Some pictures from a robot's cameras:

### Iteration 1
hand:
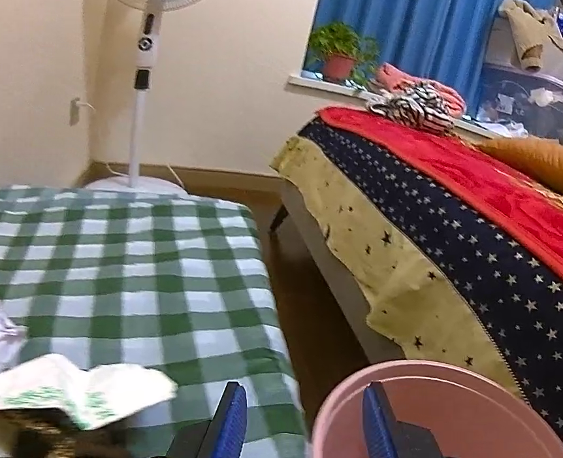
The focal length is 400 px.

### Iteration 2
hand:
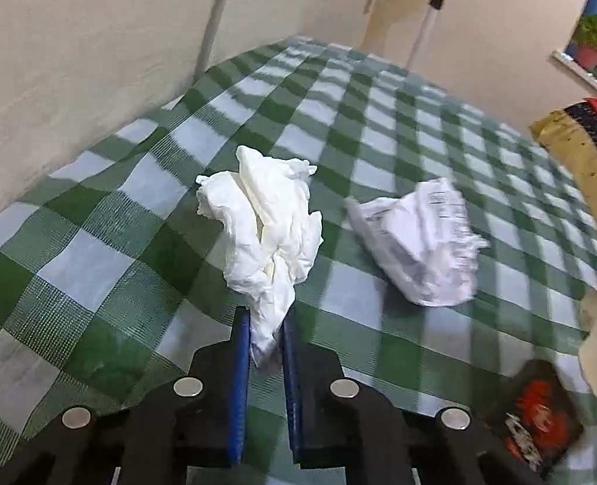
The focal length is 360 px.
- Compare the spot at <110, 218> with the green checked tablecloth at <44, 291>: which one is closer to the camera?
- The green checked tablecloth at <44, 291> is the nearer one.
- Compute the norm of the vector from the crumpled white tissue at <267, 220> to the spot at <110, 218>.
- Roughly 0.08 m.
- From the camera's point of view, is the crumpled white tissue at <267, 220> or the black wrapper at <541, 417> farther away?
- The black wrapper is further away.
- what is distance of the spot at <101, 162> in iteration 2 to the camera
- I'd estimate 0.18 m.
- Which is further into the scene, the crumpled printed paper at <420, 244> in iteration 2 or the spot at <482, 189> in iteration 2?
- Farther: the spot at <482, 189> in iteration 2
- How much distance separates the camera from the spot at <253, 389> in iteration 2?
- Approximately 0.14 m.
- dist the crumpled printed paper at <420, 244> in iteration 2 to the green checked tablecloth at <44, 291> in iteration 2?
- Around 0.18 m.
